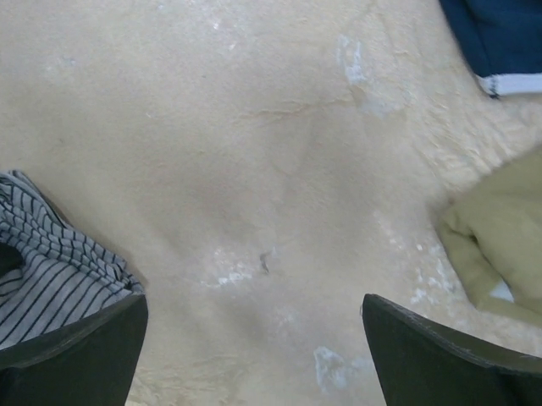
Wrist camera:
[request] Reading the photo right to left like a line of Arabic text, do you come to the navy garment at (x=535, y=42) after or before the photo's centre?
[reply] before
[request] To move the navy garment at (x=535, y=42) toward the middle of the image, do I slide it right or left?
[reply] left
